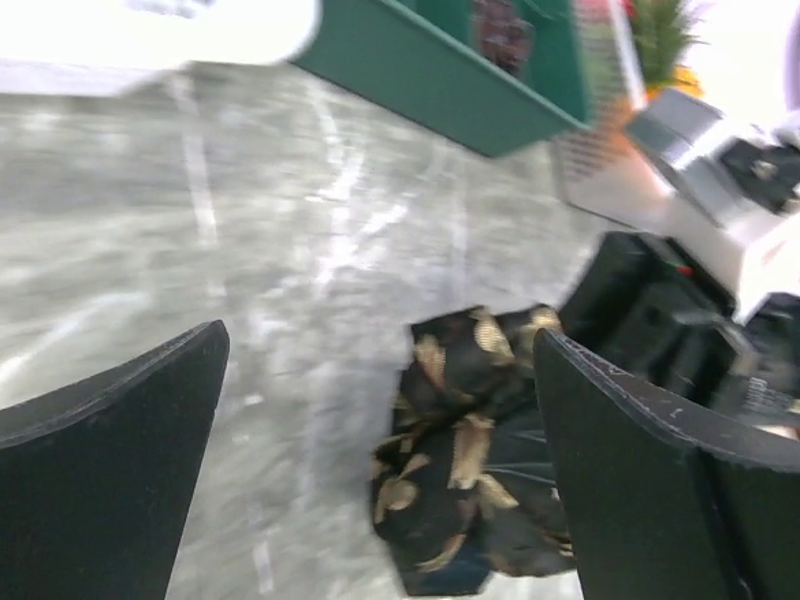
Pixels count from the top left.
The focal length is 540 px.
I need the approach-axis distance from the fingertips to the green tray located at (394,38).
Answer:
21.0 cm in the pointing direction.
